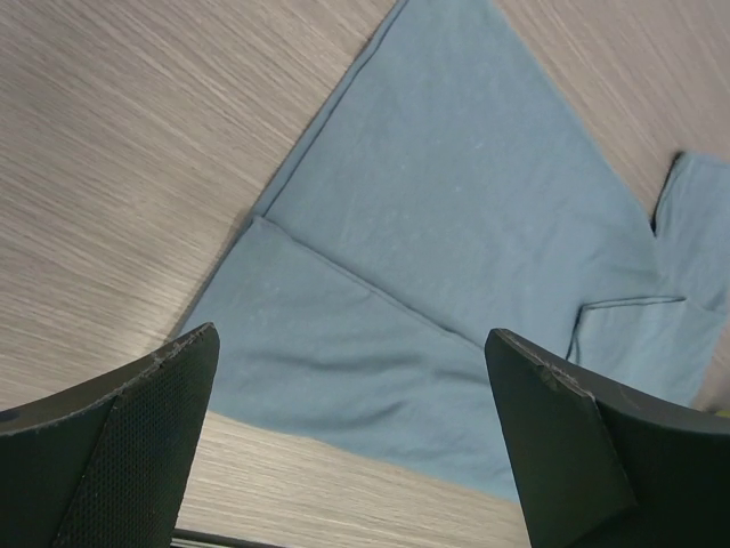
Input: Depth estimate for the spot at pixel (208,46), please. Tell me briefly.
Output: Looks like 26.2 cm.
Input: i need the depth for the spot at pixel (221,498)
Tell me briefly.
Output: It's about 31.7 cm away.
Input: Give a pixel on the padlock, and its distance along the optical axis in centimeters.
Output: I can't find the padlock in this picture.
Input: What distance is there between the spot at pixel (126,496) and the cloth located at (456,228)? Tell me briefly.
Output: The distance is about 31.9 cm.
